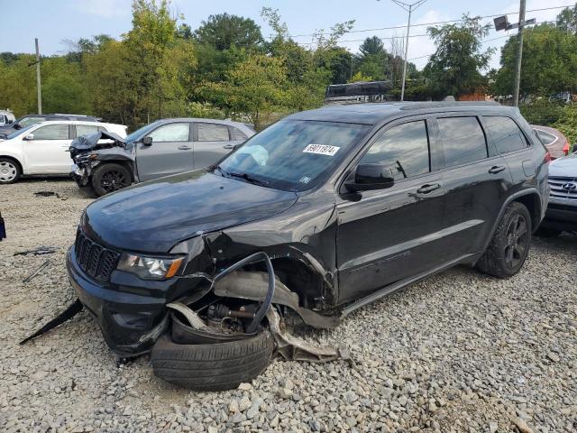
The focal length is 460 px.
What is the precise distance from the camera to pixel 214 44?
206ft

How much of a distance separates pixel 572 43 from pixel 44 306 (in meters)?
39.8

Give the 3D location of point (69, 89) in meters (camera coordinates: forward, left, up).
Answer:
(31.70, 15.01, 8.69)

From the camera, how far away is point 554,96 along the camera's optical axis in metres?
33.4

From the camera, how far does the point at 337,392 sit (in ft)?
9.53

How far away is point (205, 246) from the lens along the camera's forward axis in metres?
2.80

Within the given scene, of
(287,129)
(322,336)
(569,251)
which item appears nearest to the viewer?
(322,336)

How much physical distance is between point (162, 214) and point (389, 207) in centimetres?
170

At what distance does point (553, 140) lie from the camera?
34.2 feet

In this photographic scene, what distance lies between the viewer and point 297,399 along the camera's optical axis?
2814 millimetres

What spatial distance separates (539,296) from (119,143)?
8.12 metres

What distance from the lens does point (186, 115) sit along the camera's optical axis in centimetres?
2286

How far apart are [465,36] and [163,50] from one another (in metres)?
29.4

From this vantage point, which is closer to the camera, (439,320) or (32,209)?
(439,320)

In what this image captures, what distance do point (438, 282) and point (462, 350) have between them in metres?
1.37

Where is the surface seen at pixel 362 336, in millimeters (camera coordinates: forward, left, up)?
(3611, -582, -934)

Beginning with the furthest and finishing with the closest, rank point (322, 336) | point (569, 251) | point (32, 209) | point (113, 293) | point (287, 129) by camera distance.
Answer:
point (32, 209), point (569, 251), point (287, 129), point (322, 336), point (113, 293)

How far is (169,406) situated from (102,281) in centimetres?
86

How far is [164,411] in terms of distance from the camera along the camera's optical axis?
2.67 m

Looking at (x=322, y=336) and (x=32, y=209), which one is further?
(x=32, y=209)

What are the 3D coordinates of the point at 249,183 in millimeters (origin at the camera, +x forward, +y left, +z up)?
(3584, 304, 255)

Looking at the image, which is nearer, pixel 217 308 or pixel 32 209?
pixel 217 308

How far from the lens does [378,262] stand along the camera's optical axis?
140 inches
